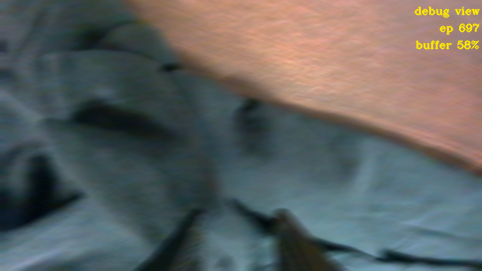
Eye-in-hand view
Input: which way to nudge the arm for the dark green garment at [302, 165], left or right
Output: right
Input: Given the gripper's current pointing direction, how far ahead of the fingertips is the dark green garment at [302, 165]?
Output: 7.1 centimetres
